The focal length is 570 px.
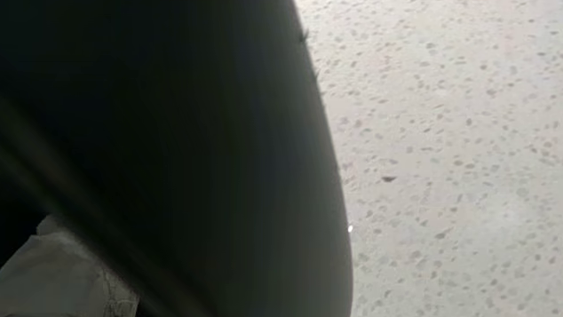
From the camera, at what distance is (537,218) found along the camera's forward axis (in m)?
0.237

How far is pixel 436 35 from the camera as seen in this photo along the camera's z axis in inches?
12.10

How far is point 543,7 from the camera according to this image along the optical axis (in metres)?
0.310

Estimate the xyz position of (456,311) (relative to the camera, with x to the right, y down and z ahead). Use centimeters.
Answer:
(6.9, 6.0, 21.8)

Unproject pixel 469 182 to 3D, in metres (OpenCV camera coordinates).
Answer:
(0.084, 0.011, 0.252)

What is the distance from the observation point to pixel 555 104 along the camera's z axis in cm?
27.1

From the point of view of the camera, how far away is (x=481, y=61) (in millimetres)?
293

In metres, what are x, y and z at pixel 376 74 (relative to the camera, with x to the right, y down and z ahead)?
(0.050, -0.043, 0.295)

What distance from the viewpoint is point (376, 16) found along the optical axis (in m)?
0.320

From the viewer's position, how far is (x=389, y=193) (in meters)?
0.254

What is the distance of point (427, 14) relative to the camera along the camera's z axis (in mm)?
317

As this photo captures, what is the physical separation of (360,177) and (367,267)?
4.5cm

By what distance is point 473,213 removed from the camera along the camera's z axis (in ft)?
0.795
